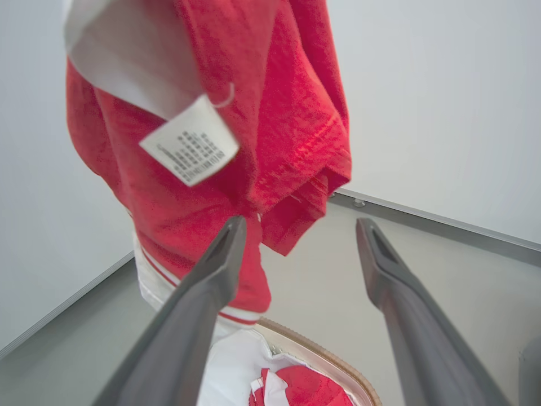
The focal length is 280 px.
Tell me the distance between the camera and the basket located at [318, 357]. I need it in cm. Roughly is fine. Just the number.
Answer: 37
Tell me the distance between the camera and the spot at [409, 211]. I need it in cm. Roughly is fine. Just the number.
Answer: 70
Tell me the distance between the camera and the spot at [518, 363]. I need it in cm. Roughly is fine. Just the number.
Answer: 45
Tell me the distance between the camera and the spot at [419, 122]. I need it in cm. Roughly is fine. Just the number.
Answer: 57
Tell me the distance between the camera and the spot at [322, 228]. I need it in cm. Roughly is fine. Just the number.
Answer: 78
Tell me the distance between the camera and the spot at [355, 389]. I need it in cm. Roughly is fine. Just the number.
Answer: 33
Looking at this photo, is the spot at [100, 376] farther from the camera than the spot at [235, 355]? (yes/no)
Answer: Yes.
